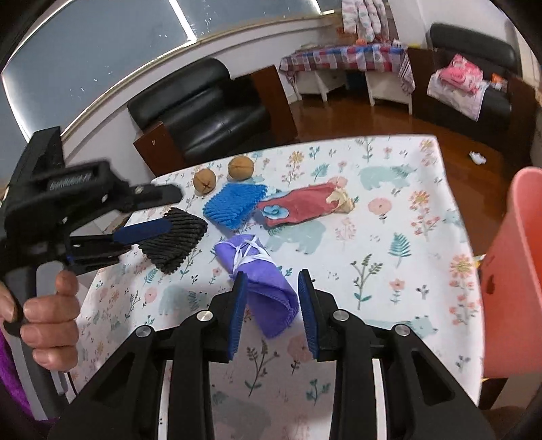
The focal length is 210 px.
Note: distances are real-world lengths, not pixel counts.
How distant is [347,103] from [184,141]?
1.398m

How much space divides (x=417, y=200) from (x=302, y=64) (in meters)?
1.981

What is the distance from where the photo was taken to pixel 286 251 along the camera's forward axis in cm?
18.5

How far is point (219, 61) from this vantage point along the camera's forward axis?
122.9cm

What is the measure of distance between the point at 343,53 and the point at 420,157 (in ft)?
5.189

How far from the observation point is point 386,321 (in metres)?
0.115

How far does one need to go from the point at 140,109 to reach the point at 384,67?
1733mm

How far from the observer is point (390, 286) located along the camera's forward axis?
5.09 inches

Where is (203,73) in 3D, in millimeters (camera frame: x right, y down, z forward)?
(-517, -1122, 1204)

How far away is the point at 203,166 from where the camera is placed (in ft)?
1.102

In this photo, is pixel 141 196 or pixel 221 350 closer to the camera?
pixel 221 350

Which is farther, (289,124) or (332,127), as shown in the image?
(332,127)

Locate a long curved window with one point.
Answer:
(102, 61)

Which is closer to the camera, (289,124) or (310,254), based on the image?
(310,254)

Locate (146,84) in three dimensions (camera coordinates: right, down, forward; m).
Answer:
(-0.950, -1.055, 1.104)

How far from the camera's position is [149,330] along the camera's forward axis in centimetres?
6.1

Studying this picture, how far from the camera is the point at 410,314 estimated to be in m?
0.110

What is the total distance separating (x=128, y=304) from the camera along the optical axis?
0.204 meters
